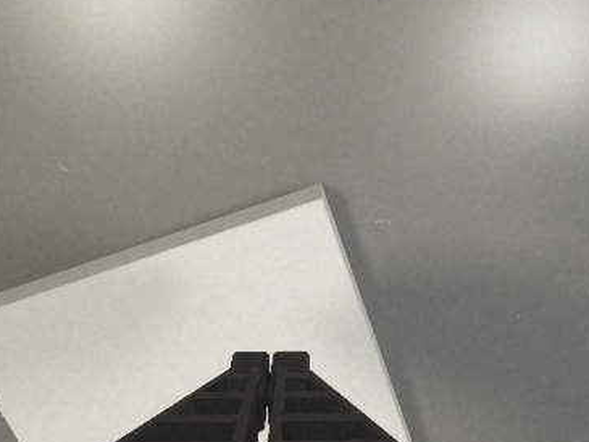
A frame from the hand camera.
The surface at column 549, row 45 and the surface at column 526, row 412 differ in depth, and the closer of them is the surface at column 549, row 45.
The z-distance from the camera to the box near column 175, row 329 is 0.236 m.
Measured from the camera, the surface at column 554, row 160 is 0.238 m away.
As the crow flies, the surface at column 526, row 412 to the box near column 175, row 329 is 0.173 m.
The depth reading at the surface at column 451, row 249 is 0.251 m.
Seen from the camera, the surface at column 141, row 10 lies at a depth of 0.227 m.
